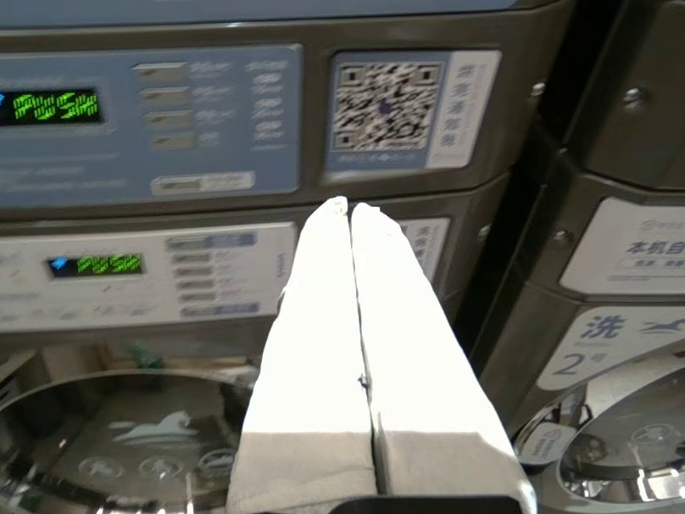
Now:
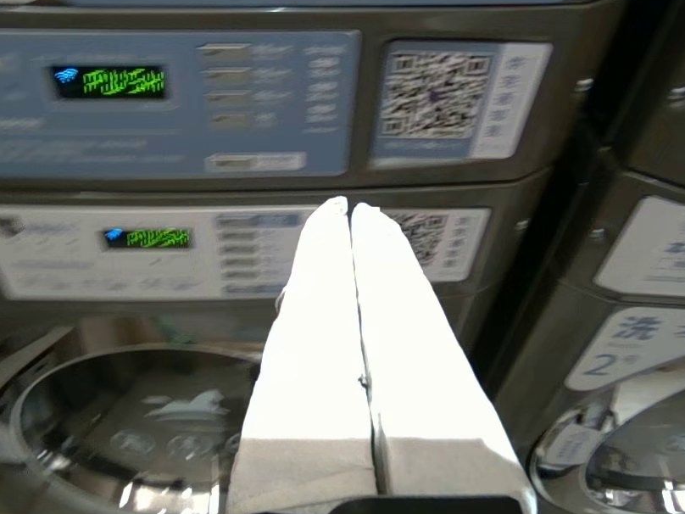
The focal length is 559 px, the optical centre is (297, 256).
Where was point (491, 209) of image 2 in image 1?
[451, 217]
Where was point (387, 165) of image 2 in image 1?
[342, 179]
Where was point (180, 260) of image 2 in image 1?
[133, 286]
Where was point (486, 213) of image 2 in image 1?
[446, 222]
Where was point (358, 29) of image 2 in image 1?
[299, 42]
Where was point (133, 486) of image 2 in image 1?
[104, 511]
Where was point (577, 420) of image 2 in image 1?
[553, 415]
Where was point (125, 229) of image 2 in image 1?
[71, 257]
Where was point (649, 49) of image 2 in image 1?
[601, 51]
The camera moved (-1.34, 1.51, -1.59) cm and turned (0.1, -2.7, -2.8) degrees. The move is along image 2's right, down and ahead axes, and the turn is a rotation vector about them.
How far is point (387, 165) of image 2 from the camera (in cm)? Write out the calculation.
In image 1: (342, 179)
Lens distortion: small
With the camera's turn undone = (342, 179) rotated by (-0.1, 2.7, 2.8) degrees = (372, 183)
Parallax in y = 183 − 165 = 18 px
Pixels from centre = 183 − 256 = -73 px
Depth = (focal length × move down − pixels from centre × move ahead) / parallax = (559 × 1.51 − (-73) × (-1.59)) / 18 = (844.09 − 116.07) / 18 = 728.02 / 18 = 40.4 cm
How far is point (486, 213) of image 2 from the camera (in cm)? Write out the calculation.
In image 1: (446, 222)
Lens distortion: small
With the camera's turn undone = (446, 222) rotated by (-0.1, 2.7, 2.8) degrees = (476, 231)
Parallax in y = 231 − 213 = 18 px
Pixels from centre = 231 − 256 = -25 px
Depth = (focal length × move down − pixels from centre × move ahead) / parallax = (559 × 1.51 − (-25) × (-1.59)) / 18 = (844.09 − 39.75) / 18 = 804.34 / 18 = 44.7 cm
